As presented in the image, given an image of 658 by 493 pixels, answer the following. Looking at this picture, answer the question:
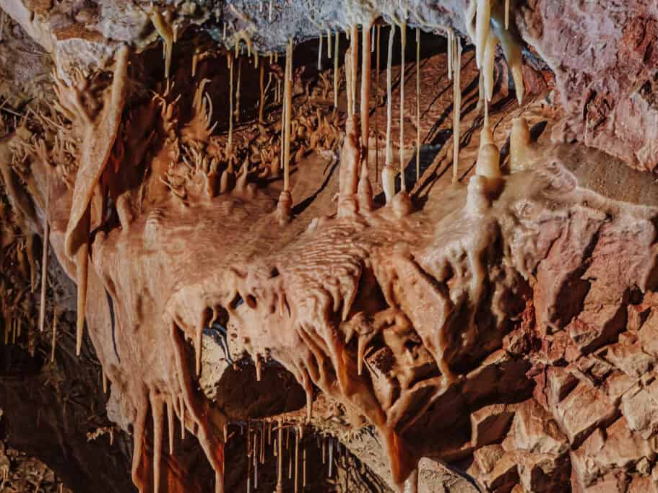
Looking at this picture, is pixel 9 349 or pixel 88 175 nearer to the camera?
pixel 88 175

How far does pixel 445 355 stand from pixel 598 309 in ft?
2.83

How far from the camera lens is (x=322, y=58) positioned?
269 inches

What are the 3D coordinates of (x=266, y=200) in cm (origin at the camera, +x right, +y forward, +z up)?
(-42, 582, 31)

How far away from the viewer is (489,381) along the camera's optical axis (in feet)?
17.4

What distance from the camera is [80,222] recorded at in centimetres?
597

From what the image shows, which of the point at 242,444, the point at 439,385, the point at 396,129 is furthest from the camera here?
the point at 242,444

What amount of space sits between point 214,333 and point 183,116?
165 cm

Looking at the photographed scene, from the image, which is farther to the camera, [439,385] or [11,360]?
[11,360]

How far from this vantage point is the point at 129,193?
6071 millimetres

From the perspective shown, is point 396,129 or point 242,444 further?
point 242,444

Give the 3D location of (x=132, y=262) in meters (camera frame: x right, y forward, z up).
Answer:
(-1.31, 5.78, -0.11)

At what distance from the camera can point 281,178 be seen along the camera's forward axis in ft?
19.9

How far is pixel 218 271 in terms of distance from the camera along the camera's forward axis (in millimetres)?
5156

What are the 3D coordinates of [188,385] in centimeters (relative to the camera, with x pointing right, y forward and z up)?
(-93, 573, -91)

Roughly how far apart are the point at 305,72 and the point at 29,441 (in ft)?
14.4

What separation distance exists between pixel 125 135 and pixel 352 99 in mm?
1660

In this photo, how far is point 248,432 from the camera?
7.56 metres

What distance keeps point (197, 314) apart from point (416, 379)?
53.3 inches

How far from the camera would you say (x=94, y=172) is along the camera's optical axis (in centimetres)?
581

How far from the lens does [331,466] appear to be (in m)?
8.59

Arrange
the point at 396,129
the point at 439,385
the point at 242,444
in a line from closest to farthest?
the point at 439,385, the point at 396,129, the point at 242,444

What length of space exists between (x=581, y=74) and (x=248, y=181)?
2.41 meters
